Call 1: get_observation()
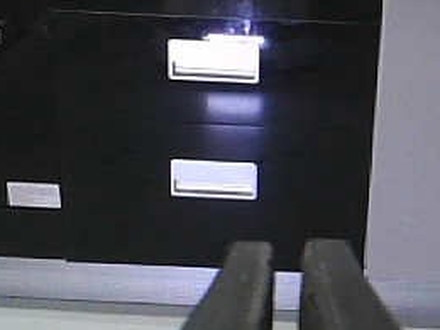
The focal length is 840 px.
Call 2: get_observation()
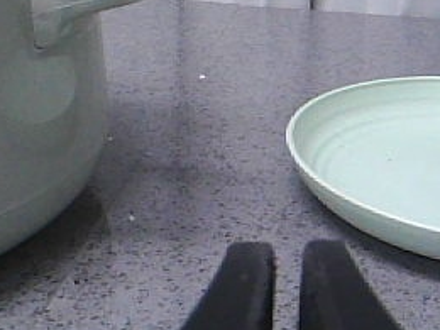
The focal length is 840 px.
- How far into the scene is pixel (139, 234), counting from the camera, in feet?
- About 1.3 ft.
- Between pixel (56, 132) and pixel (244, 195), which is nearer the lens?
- It's pixel (56, 132).
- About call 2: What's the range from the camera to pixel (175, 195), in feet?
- About 1.4 ft from the camera.
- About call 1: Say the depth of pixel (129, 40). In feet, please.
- Roughly 4.9 ft from the viewpoint.
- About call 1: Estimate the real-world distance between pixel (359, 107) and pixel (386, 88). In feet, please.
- Around 0.2 ft, point to point.
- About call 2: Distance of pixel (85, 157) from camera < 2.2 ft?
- Yes
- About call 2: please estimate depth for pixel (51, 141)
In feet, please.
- Around 1.1 ft.
